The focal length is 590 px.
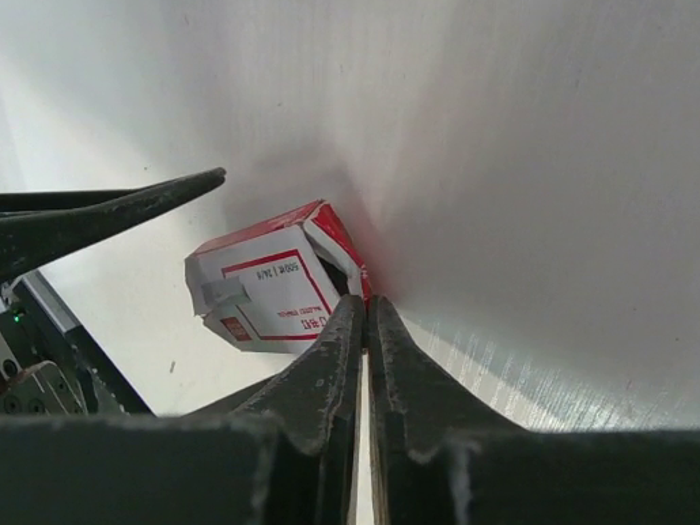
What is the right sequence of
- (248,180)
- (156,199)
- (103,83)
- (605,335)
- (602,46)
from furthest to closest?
(103,83)
(248,180)
(156,199)
(605,335)
(602,46)

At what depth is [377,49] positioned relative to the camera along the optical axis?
123 millimetres

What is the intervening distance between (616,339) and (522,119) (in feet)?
0.145

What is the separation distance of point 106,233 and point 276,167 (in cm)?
4.8

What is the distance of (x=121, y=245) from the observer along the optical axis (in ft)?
0.971

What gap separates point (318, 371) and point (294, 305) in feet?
0.217

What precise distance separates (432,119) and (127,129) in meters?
0.159

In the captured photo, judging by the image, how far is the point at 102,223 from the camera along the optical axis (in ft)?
0.495

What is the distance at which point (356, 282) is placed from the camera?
0.488 ft

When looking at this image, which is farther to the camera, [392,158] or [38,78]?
[38,78]

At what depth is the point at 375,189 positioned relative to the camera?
0.460ft

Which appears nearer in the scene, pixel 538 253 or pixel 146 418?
pixel 146 418

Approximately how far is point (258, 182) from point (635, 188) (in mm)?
114

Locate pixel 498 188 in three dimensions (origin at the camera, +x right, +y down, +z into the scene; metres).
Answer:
(0.029, -0.015, 0.114)

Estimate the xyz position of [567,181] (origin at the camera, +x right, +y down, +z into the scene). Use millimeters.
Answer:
(39, -14, 102)

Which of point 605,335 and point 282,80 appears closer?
point 605,335

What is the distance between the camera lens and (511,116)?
4.14 inches

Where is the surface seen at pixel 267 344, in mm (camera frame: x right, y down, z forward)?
(-25, 24, 177)

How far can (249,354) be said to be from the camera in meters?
0.230

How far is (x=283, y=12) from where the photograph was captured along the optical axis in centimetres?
14.0

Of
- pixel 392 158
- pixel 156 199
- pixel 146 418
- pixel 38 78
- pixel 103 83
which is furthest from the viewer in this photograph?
pixel 38 78

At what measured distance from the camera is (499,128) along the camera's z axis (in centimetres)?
10.8
